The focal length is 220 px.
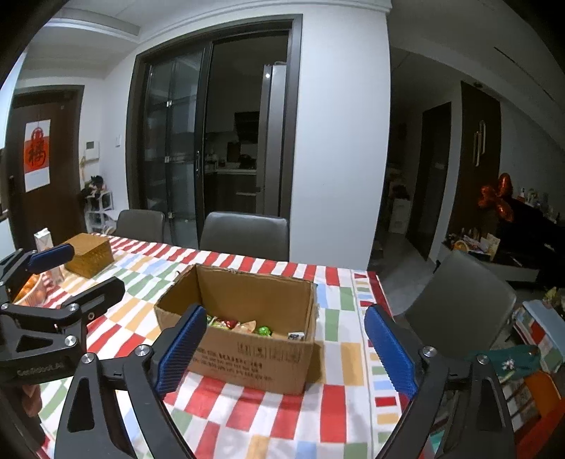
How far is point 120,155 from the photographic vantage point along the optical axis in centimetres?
150.9

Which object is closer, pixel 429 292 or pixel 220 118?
pixel 429 292

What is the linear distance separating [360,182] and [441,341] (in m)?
1.05

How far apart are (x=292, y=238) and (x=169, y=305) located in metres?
1.25

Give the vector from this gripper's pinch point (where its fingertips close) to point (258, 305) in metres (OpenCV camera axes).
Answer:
(-0.054, 0.082, 0.277)

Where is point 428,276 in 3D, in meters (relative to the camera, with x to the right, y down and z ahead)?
(1.626, 0.373, 2.079)

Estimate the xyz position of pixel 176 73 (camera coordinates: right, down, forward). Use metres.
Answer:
(-0.933, -1.452, 1.263)

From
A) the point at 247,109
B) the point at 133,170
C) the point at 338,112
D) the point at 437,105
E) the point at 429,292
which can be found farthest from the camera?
the point at 247,109

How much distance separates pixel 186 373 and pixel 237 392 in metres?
0.10

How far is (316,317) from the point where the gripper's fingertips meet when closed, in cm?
17.4

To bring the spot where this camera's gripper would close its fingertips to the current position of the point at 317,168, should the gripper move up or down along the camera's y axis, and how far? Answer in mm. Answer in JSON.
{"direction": "up", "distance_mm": 510}

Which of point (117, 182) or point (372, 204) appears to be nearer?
point (372, 204)

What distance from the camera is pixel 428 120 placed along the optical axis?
231.3 centimetres

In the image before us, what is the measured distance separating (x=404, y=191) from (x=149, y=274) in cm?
361.8

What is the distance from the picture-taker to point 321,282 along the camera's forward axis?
24.99 inches

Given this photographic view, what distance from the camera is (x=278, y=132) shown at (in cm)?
140.1

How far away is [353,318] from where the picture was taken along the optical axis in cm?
49.2

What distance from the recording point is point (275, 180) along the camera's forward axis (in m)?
1.54

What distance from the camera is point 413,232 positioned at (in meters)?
3.00

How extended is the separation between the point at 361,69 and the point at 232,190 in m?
2.86

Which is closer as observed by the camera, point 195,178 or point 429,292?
point 429,292

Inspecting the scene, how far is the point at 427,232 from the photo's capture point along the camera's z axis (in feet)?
8.27

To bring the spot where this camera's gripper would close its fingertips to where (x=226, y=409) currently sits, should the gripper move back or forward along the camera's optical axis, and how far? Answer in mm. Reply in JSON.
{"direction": "forward", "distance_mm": 137}

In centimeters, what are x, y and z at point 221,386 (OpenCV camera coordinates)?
(-11.0, 24.7, 30.6)

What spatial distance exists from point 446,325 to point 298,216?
1.12 meters

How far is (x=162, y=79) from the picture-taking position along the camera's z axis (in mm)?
1294

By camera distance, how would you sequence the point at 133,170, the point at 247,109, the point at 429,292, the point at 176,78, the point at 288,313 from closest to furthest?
1. the point at 288,313
2. the point at 429,292
3. the point at 176,78
4. the point at 133,170
5. the point at 247,109
